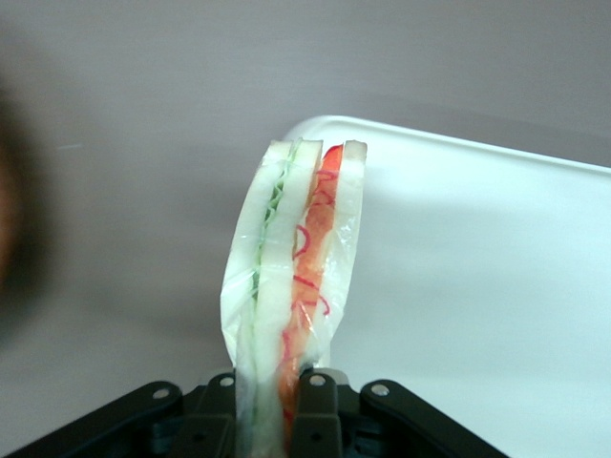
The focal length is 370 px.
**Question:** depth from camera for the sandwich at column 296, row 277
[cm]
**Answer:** about 13.3 cm

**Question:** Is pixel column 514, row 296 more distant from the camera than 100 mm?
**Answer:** yes

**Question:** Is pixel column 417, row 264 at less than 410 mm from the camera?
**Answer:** yes

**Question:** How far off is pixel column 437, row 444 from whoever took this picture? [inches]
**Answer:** about 3.5 in

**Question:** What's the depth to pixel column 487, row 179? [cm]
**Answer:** about 25.6 cm

